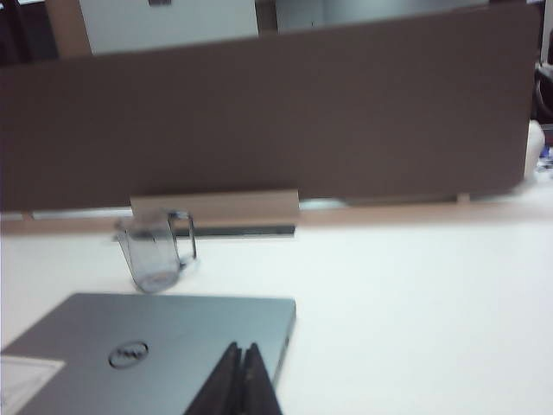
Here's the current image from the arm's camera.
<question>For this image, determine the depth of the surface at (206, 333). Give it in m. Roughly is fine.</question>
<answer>0.44</answer>
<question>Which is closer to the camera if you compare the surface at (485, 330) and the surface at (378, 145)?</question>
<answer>surface at (485, 330)</answer>
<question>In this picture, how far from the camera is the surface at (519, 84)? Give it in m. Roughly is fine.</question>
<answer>0.67</answer>
